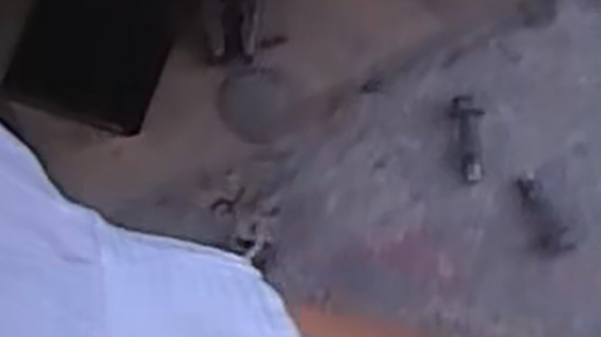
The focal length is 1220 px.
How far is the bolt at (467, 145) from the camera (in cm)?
53.1
